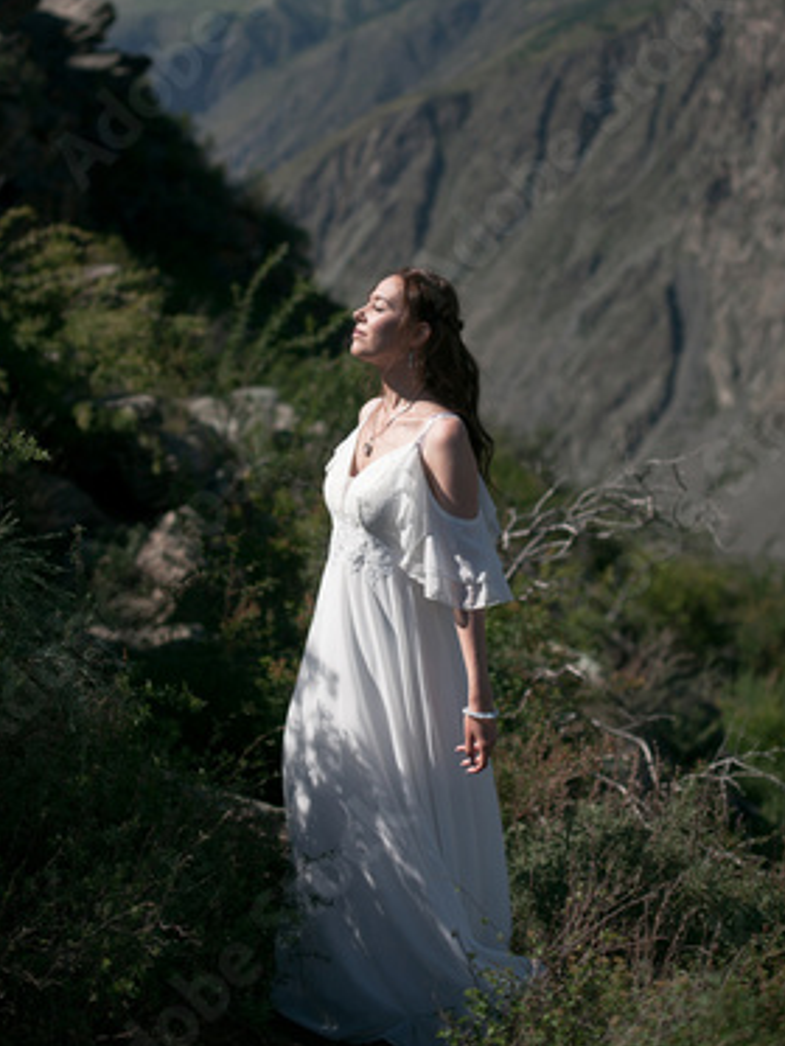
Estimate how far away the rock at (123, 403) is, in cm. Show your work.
Opposite edges: (97, 406), (159, 406)
Real span ~ 32.9 cm
Span in the image = 159 - 97 = 62 px
Focal length ~ 1090 px
Distance from the camera = focal length * real span / span in the image = 1090 * 32.9 / 62 = 578.4 cm
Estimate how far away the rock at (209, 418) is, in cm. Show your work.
Opposite edges: (185, 400), (237, 431)
Real span ~ 37.6 cm
Span in the image = sqrt((237 - 185)**2 + (431 - 400)**2) = 61 px
Distance from the camera = focal length * real span / span in the image = 1090 * 37.6 / 61 = 671.9 cm
